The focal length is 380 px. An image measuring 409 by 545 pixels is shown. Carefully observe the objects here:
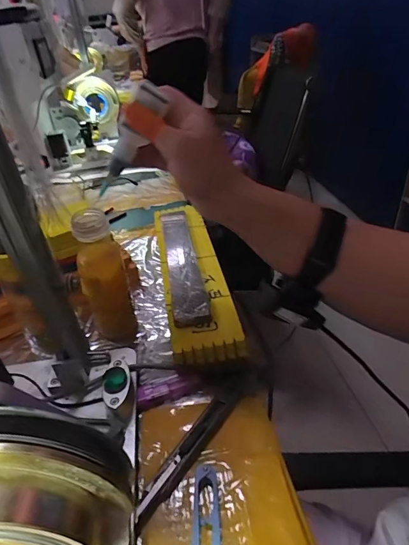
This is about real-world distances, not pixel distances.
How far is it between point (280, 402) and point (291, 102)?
3.236 ft

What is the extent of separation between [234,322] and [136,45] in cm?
257.4

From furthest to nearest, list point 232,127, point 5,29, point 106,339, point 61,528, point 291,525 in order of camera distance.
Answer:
point 232,127 > point 5,29 > point 106,339 > point 291,525 > point 61,528

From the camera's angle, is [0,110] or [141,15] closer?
[0,110]

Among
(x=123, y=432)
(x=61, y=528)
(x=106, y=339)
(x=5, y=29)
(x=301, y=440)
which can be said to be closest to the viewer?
(x=61, y=528)

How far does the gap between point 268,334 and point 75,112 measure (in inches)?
35.10

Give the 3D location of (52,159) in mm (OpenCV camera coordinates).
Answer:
(-416, -308, 994)

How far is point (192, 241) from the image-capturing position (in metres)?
0.572

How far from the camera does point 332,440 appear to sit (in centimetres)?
126.7

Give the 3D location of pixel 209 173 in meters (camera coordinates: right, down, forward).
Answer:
(0.004, -0.093, 0.351)

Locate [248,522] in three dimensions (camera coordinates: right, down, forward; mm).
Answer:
(33, 192, 294)

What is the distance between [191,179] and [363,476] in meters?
0.415

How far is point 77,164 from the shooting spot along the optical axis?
1017 millimetres

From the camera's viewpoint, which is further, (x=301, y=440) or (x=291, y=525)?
(x=301, y=440)

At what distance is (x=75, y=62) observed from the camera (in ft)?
5.325

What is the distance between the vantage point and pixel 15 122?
0.917m

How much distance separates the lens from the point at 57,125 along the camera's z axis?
1086 mm

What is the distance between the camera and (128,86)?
2306 millimetres

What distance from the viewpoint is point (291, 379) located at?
127.1cm

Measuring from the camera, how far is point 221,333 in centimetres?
41.5

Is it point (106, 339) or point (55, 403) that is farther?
point (106, 339)

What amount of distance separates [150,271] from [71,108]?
2.263ft

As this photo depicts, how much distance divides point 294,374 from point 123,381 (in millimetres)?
1012
